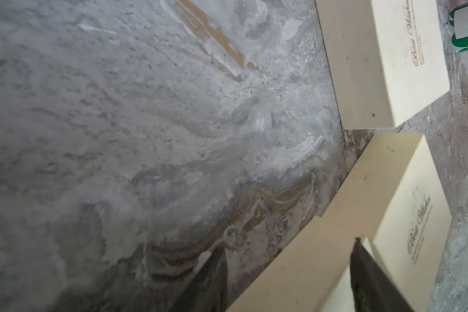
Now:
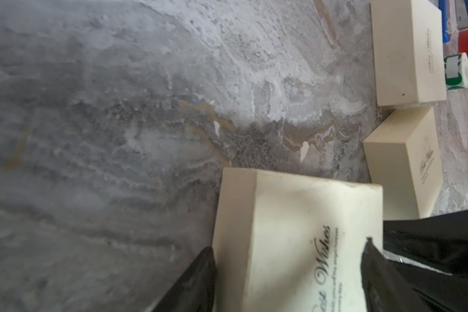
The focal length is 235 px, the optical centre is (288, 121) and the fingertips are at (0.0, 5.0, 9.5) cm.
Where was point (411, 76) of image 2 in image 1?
[380, 88]
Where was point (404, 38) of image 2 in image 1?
[363, 30]
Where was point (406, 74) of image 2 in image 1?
[373, 85]
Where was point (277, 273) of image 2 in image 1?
out of view
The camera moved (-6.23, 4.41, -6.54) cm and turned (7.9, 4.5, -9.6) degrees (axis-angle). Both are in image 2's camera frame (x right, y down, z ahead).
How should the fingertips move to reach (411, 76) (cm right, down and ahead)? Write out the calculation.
Same point in image 1: (380, 88)
Lens distortion: small
Corrected for the turn = (380, 88) rotated by (-7.9, -4.5, 9.6) degrees = (360, 135)
Parallax in y = 135 − 76 = 59 px
Pixels from centre = 135 − 121 = 14 px
Depth = (focal length × move down − pixels from centre × move ahead) / parallax = (235 × 4.41 − 14 × (-6.54)) / 59 = (1036.35 − (-91.56)) / 59 = 1127.91 / 59 = 19.1 cm
Right of the camera ≈ 9.9 cm
Down from the camera ≈ -3.4 cm
From the fingertips = (right, down, depth) − fingertips = (9.9, -3.4, 19.1) − (0.0, 5.0, 9.5) = (9.9, -8.4, 9.6) cm
Between the fingers? no
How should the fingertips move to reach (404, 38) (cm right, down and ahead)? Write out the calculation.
Same point in image 1: (363, 30)
Lens distortion: small
Corrected for the turn = (363, 30) rotated by (-7.9, -4.5, 9.6) degrees = (351, 78)
Parallax in x = 351 − 404 = -53 px
Pixels from centre = 351 − 288 = 63 px
Depth = (focal length × move right − pixels from centre × move ahead) / parallax = (235 × (-6.23) − 63 × (-6.54)) / (-53) = (-1464.05 − (-412.02)) / (-53) = -1052.03 / (-53) = 19.8 cm
Right of the camera ≈ 9.8 cm
Down from the camera ≈ -6.6 cm
From the fingertips = (right, down, depth) − fingertips = (9.8, -6.6, 19.8) − (0.0, 5.0, 9.5) = (9.8, -11.6, 10.3) cm
Between the fingers? no
